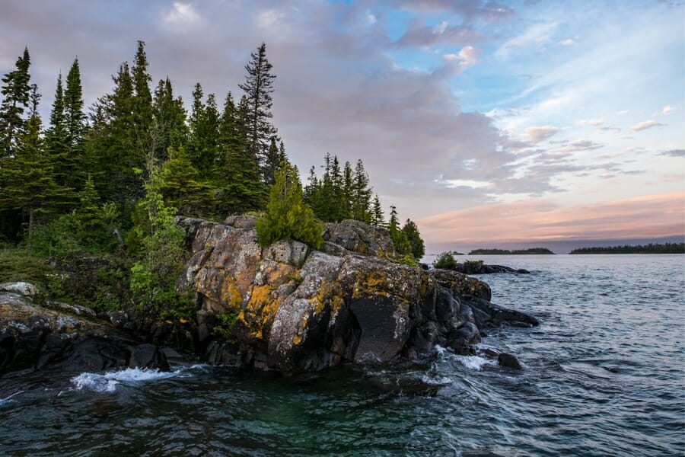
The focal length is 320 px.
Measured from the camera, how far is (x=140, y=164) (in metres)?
32.1

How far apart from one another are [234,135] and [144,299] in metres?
24.1

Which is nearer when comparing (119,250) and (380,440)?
(380,440)

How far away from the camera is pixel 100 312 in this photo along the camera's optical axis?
16.0m

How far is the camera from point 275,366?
41.8ft

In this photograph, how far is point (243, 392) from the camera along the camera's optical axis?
1067cm

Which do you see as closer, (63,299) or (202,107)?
(63,299)

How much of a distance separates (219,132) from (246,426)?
38.0m

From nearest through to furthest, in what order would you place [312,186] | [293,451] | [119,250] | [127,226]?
[293,451] → [119,250] → [127,226] → [312,186]

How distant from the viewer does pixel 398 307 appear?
1377cm

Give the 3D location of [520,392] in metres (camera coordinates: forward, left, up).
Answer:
(11.09, -6.18, -5.68)

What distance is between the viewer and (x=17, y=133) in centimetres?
2920

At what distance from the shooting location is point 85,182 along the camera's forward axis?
28.3 m

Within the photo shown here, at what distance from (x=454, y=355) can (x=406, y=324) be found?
10.5 ft

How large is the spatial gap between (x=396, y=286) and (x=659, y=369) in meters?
11.0

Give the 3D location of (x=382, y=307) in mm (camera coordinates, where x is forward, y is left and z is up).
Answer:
(13586, -1695, -3342)

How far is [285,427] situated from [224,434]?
5.07 ft

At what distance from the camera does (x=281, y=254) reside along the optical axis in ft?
51.3

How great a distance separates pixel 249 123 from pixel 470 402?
116 ft

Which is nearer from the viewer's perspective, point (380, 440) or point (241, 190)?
point (380, 440)

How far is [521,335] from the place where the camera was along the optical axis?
19172 millimetres

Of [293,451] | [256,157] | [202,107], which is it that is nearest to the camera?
[293,451]

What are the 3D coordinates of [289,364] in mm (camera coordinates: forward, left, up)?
(12156, 2008, -5158)
